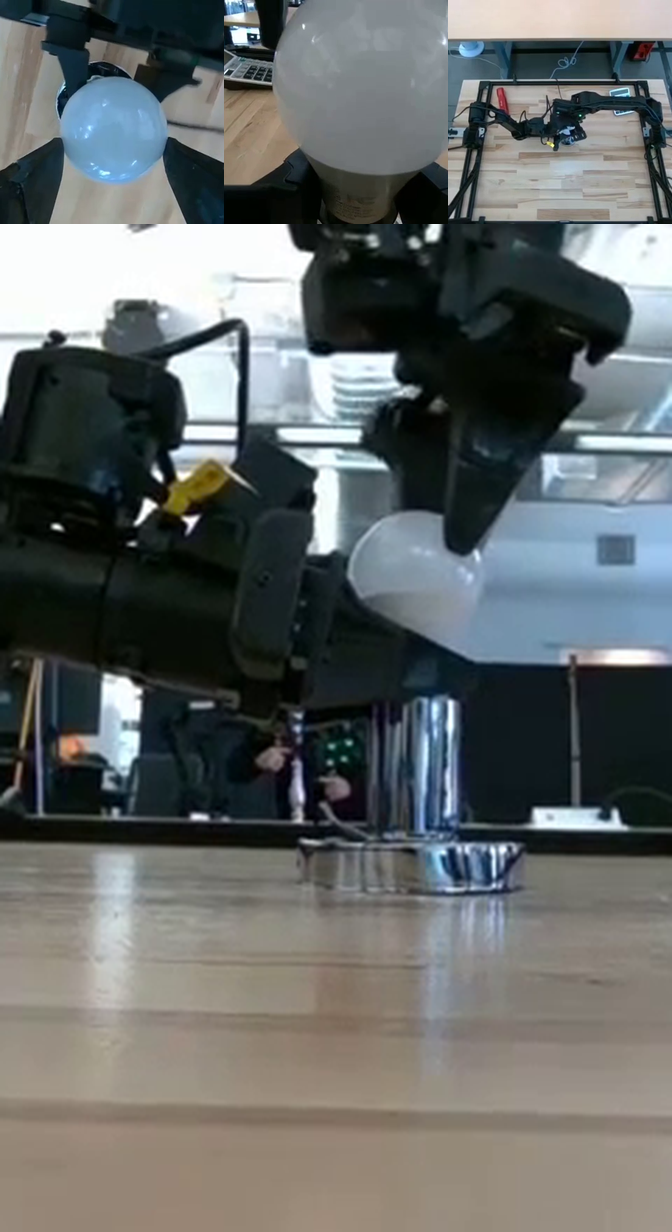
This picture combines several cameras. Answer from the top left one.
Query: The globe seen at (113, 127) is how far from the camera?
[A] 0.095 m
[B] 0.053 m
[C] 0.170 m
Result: [A]
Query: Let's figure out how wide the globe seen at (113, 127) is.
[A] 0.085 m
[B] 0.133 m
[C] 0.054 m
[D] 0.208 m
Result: [C]
